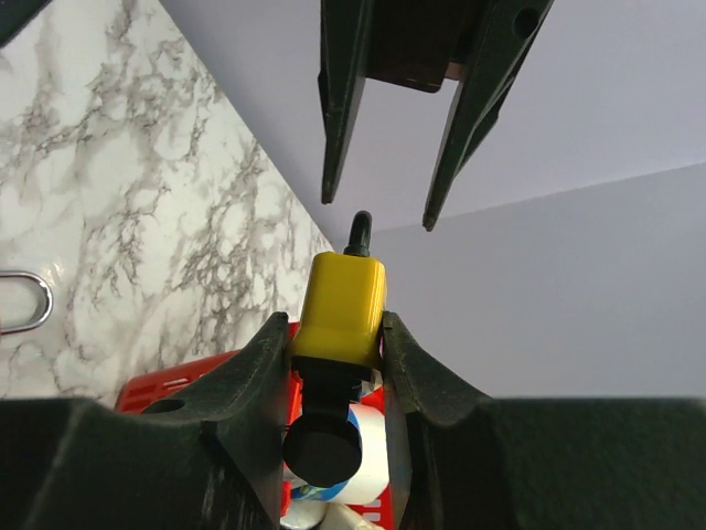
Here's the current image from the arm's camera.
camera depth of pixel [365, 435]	18 inches
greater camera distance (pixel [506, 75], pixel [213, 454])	pixel [506, 75]
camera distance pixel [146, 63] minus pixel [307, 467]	18 inches
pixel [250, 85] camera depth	30 inches
